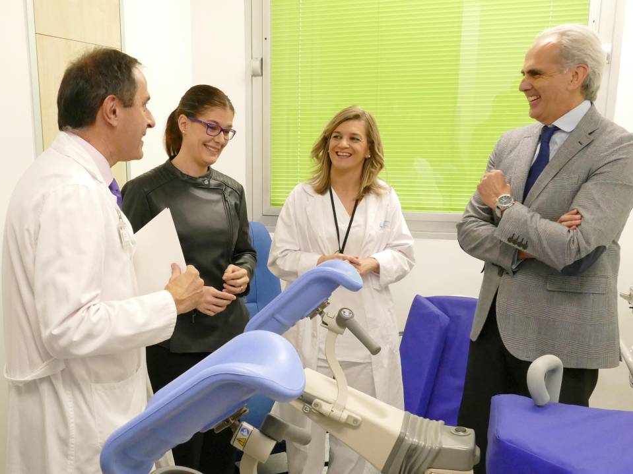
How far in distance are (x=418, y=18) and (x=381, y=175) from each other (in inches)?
35.4

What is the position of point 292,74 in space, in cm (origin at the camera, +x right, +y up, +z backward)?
(-15, 99, -324)

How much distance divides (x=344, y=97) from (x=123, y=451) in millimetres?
2806

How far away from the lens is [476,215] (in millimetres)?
1815

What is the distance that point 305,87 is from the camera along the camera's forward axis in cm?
323

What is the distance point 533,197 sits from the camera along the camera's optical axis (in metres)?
1.64

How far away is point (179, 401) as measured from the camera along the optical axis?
0.56m

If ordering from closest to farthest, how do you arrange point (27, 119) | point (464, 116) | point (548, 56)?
point (548, 56), point (27, 119), point (464, 116)

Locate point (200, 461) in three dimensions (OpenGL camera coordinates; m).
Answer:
(-0.42, -0.81, -1.93)

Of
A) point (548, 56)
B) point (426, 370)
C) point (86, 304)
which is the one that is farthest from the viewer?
point (426, 370)

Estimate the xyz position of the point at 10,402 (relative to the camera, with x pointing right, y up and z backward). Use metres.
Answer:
(-0.70, -0.38, -1.23)

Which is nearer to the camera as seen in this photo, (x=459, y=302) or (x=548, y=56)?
(x=548, y=56)

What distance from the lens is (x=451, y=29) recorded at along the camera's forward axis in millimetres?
2930

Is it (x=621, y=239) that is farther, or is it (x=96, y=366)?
(x=621, y=239)

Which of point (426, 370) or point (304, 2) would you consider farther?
point (304, 2)

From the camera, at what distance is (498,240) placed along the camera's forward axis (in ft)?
5.55

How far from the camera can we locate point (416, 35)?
300 cm

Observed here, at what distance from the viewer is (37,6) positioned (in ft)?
6.34

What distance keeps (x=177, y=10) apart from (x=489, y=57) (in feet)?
5.85

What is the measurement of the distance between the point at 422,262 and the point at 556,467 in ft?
7.36

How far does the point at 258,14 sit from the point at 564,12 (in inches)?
67.0

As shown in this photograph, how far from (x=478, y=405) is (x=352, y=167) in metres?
1.07

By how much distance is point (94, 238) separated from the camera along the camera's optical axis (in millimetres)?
1098
